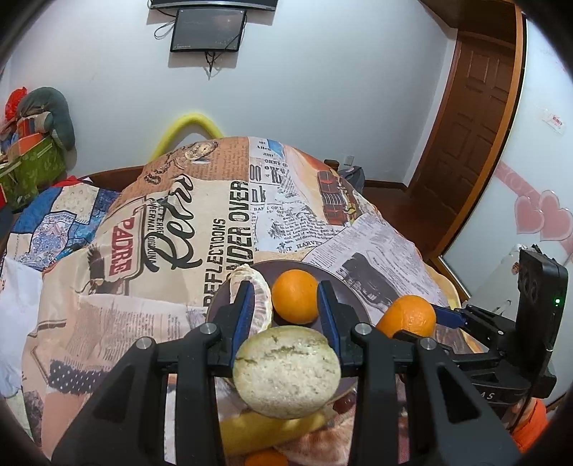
Estimate the distance between the camera and the surface at column 148, row 96. I need it in m.
0.942
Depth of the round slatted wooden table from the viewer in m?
not visible
